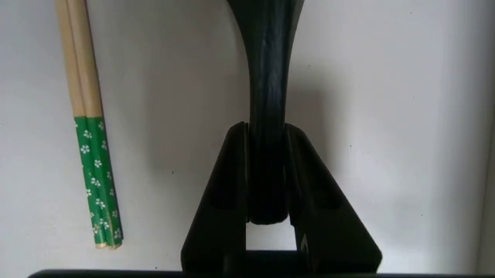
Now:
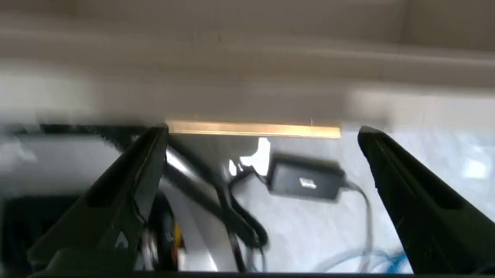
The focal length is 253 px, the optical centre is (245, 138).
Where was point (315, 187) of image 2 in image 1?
out of view
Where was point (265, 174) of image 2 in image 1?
out of view
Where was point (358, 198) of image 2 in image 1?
out of view
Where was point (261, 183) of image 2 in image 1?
out of view
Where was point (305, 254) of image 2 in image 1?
out of view
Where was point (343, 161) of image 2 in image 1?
out of view
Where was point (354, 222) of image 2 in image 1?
out of view
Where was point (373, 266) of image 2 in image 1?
out of view
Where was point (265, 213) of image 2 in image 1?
out of view
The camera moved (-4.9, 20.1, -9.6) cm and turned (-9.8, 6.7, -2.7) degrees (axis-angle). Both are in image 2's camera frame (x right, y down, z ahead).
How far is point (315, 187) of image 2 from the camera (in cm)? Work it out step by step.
Same point in image 1: out of view, so can't triangulate
Depth by eye: about 66.1 cm
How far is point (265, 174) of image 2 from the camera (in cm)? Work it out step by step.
Same point in image 1: out of view, so can't triangulate
Depth by eye: about 65.2 cm
